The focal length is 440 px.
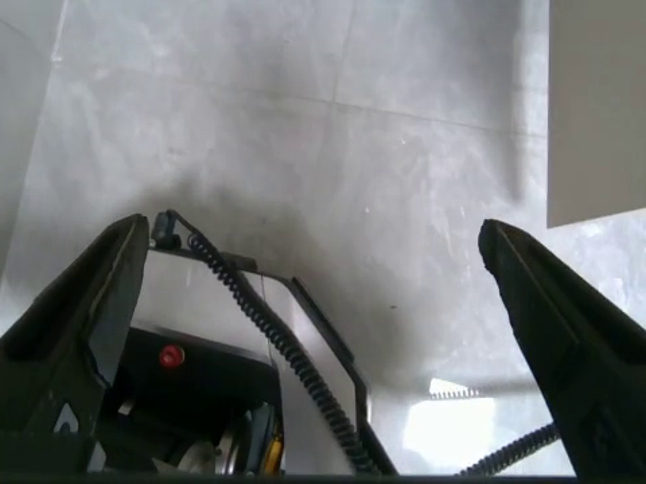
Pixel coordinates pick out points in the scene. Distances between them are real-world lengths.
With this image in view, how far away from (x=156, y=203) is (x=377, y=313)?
1.428ft

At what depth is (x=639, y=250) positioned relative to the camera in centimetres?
68.1

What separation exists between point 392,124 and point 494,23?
8.67 inches

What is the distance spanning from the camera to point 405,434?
2.378 ft

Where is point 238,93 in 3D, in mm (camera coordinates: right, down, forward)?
(-149, -263, 765)

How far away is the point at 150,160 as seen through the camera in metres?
0.782

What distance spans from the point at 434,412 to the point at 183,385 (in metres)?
0.416

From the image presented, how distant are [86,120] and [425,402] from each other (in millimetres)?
791

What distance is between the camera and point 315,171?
74.4 centimetres

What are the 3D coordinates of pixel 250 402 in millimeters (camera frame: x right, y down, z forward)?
(-83, 184, 496)

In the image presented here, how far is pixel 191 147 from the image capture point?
772 millimetres

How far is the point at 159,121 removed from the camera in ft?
2.565

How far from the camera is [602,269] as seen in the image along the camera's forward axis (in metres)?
0.686

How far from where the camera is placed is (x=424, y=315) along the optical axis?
0.724 meters

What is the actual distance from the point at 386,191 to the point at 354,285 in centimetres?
16.4

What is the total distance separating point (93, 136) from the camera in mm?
798

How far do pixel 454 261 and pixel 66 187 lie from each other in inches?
28.20

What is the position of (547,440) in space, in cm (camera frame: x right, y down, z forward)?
(32.7, 29.2, 67.2)
